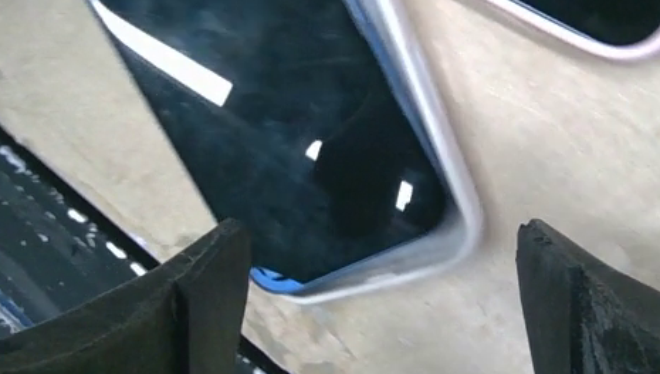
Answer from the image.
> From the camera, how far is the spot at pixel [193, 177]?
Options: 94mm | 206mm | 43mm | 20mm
206mm
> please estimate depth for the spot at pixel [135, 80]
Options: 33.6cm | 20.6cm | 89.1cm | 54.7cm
20.6cm
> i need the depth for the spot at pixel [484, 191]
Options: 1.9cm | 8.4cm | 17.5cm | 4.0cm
17.5cm
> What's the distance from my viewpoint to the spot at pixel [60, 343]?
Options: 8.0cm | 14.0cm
8.0cm
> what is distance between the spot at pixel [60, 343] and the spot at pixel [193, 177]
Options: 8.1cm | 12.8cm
12.8cm
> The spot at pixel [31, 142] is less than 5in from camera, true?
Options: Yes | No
No
